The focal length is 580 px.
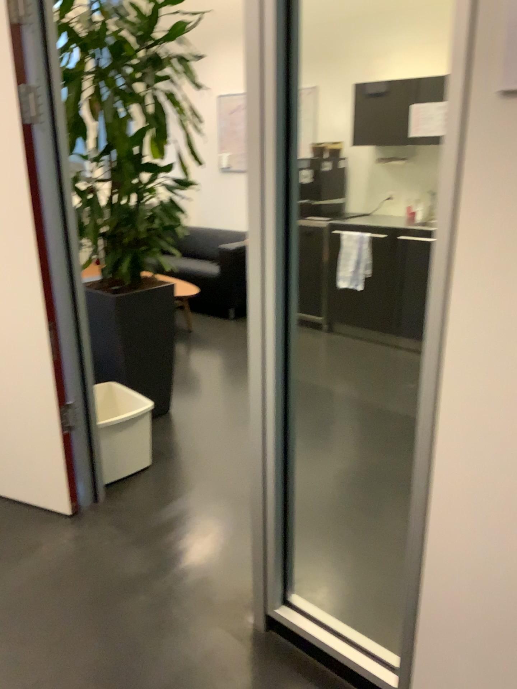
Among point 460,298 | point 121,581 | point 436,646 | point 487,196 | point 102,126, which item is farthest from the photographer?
point 102,126

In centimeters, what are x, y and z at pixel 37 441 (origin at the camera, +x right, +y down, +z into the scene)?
(-89, 42, 232)

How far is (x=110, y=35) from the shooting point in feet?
8.41

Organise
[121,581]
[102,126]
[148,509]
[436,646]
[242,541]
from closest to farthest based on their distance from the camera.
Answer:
[436,646] → [121,581] → [242,541] → [148,509] → [102,126]

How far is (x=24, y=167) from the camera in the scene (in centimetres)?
196

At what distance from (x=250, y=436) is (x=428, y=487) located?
5.65ft

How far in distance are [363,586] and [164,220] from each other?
184 centimetres

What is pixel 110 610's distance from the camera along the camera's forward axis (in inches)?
72.0

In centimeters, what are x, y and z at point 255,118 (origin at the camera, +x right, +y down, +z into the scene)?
(0, -50, 131)

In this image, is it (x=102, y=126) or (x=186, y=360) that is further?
(x=186, y=360)

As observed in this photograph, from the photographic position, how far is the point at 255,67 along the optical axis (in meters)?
1.27

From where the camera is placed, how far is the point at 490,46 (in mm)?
967

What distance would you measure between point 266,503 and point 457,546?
57 centimetres

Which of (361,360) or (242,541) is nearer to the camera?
(242,541)

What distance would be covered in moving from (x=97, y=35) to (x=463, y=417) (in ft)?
7.43

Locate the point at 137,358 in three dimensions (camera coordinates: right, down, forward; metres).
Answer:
(-0.63, 0.11, 3.01)

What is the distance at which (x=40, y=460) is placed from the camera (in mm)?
2344

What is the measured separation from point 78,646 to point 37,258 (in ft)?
4.17

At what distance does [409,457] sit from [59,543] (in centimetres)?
158

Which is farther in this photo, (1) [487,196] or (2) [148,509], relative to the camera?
(2) [148,509]

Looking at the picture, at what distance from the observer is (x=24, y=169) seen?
196cm

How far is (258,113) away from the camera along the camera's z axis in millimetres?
1298

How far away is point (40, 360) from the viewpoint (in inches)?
86.2
